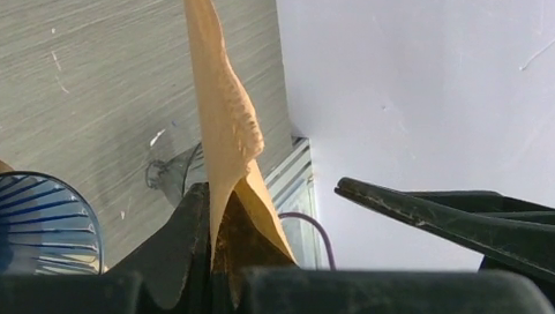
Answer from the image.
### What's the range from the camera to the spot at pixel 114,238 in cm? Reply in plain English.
Depth: 48.8 centimeters.

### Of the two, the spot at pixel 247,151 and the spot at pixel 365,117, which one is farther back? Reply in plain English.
It's the spot at pixel 365,117.

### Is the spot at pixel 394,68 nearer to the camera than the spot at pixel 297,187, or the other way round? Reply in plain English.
Closer: the spot at pixel 394,68

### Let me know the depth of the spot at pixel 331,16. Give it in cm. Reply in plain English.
Roughly 70.6 centimeters from the viewpoint.

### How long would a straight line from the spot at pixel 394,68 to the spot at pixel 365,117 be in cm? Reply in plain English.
Approximately 8.9 centimeters.

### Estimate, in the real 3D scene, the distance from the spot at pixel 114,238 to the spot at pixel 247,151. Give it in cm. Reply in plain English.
Around 42.5 centimeters.

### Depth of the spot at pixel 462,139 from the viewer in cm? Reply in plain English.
70.3 centimeters or so.

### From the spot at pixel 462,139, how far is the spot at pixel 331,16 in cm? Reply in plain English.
About 24.3 centimeters.

